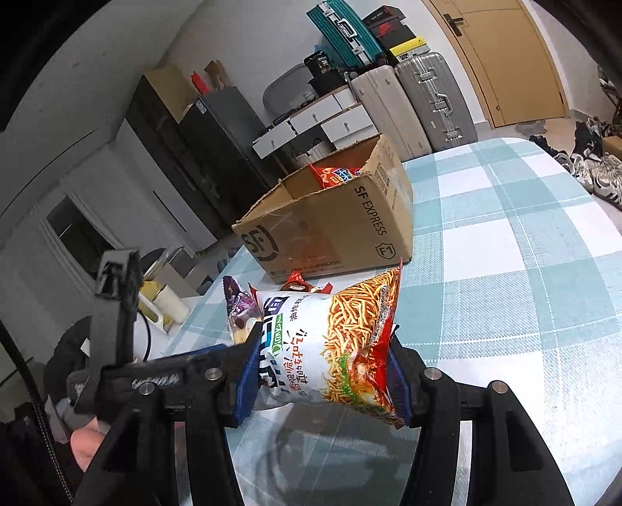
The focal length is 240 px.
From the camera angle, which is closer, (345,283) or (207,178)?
(345,283)

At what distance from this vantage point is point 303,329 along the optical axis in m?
0.097

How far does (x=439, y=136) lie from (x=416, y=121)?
0.209m

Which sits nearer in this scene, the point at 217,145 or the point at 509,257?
the point at 509,257

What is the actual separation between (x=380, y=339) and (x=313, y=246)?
0.659 ft

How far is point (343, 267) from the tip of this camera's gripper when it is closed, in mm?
169

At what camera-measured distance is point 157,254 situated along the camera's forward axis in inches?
79.65

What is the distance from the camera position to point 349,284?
284 mm

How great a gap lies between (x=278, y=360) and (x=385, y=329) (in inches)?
1.86

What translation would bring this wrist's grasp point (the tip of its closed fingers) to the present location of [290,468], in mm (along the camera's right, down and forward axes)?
(-27, 129, 12)

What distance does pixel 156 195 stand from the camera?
306.0 cm

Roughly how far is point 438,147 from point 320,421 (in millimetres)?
1968

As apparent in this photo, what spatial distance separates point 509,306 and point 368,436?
14.9 cm

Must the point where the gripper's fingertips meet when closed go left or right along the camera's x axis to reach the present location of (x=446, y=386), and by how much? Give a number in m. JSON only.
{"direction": "right", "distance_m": 0.041}

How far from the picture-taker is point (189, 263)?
1.948m

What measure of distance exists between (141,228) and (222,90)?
253.5cm

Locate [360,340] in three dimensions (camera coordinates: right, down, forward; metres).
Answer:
(0.016, 0.030, 0.092)

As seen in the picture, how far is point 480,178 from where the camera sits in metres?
0.289

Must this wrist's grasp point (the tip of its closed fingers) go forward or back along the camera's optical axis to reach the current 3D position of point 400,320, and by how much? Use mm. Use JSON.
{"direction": "forward", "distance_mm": 76}

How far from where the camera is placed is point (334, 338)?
3.62 inches

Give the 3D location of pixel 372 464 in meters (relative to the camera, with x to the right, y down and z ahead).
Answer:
(0.035, 0.137, 0.119)

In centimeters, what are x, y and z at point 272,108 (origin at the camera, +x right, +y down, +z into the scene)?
(-54.5, -175.8, 219.1)

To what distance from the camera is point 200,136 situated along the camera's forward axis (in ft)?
6.868

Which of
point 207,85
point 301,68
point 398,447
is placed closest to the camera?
point 398,447

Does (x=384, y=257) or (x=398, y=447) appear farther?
(x=384, y=257)

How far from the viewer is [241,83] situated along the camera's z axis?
2103 mm

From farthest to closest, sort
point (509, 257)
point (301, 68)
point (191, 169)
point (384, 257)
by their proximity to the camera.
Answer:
point (191, 169) > point (301, 68) > point (384, 257) > point (509, 257)
